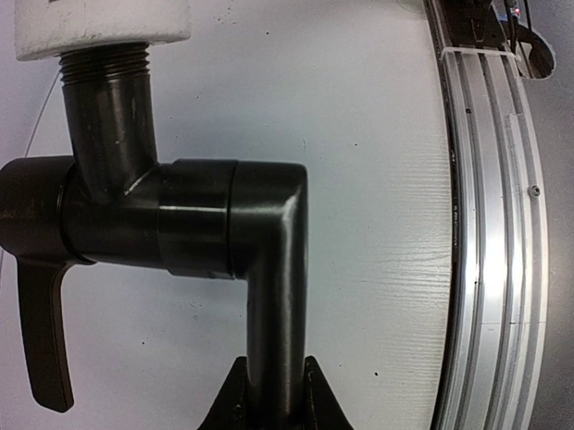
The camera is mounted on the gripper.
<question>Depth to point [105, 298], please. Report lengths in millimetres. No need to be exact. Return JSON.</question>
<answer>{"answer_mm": 339}</answer>
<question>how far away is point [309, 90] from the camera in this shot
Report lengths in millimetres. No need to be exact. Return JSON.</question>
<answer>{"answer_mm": 337}</answer>
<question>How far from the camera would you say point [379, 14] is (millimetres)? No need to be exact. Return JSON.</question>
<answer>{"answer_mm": 345}</answer>
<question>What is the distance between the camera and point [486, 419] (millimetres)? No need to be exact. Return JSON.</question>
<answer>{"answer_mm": 204}</answer>
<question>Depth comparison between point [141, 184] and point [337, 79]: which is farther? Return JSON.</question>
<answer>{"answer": "point [337, 79]"}</answer>
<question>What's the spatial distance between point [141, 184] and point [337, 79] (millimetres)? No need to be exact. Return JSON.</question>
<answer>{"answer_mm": 322}</answer>
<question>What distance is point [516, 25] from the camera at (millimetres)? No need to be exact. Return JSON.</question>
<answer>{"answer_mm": 270}</answer>
